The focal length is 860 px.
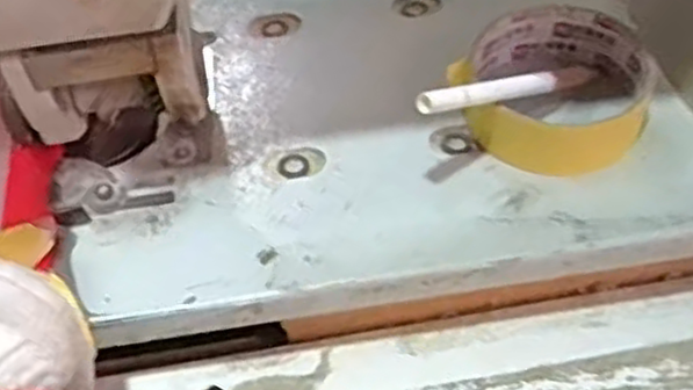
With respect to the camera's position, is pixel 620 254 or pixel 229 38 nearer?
pixel 620 254

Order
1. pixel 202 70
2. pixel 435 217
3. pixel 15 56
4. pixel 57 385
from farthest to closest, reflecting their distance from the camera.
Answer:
1. pixel 202 70
2. pixel 435 217
3. pixel 15 56
4. pixel 57 385

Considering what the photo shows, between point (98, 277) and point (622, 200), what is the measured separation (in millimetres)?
223

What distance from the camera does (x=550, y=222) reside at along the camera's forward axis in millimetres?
361

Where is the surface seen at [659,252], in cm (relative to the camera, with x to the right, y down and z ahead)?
(13.1, 2.4, 36.0)

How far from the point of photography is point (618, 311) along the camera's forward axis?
39.4 centimetres

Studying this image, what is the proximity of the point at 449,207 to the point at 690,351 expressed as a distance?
12.5 cm

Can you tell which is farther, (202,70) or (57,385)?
(202,70)

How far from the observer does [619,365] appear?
37.6cm

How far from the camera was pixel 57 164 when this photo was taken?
0.387 m

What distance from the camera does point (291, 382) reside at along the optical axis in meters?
0.377

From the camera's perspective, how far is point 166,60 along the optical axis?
345 mm

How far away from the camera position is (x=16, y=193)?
38.3 centimetres

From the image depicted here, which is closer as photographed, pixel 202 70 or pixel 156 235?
pixel 156 235

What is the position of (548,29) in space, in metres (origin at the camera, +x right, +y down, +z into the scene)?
(0.097, -0.080, 0.415)

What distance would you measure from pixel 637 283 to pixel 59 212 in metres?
0.265

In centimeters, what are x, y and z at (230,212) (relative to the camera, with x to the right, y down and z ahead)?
(-5.1, 0.8, 37.4)

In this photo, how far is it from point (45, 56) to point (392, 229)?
15.5cm

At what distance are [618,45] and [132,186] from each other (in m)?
0.231

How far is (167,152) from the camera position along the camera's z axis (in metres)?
0.398

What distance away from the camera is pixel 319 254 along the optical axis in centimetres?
35.6

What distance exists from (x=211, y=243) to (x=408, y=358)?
101 mm

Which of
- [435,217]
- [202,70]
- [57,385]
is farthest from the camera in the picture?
[202,70]
